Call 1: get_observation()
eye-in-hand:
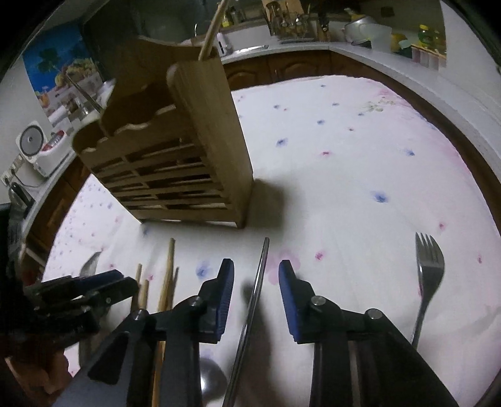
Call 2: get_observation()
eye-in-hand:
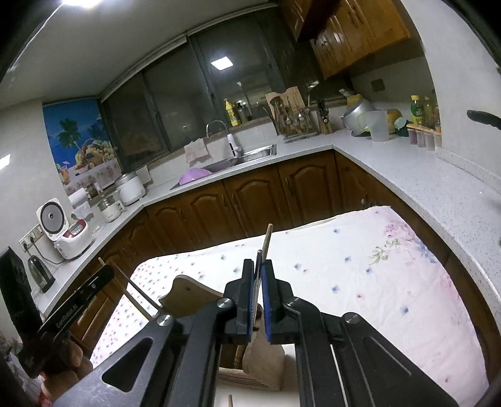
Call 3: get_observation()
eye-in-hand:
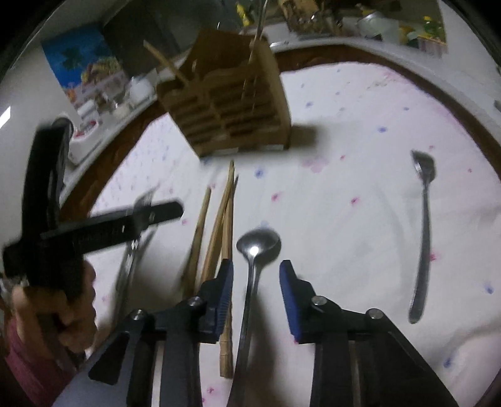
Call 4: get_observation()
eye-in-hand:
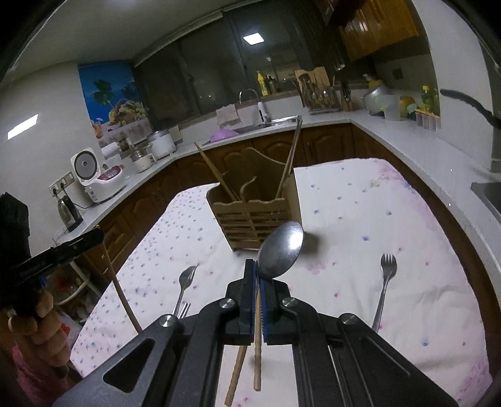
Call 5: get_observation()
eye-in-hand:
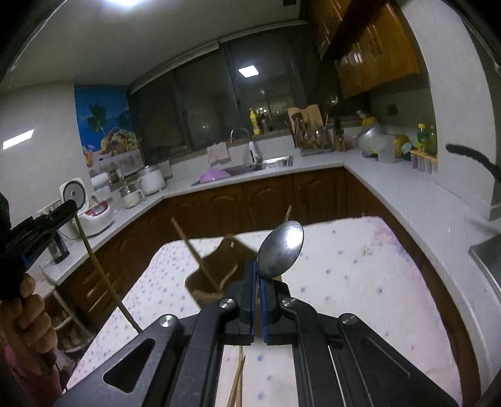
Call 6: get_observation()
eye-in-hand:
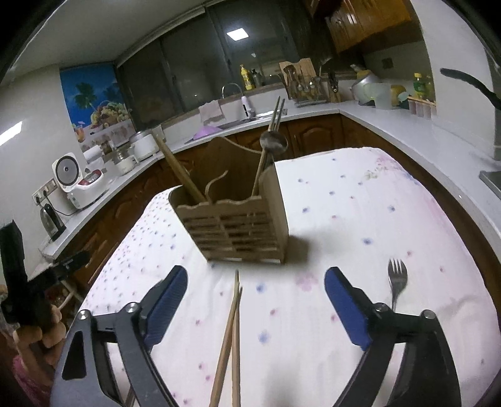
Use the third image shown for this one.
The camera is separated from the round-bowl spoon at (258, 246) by 160mm.
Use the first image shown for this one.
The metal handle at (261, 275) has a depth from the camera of 142mm.
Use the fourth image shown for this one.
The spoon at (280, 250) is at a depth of 106mm.
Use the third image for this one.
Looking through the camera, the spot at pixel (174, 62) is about 1352mm away.
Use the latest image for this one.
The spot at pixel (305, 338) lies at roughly 179mm from the camera.
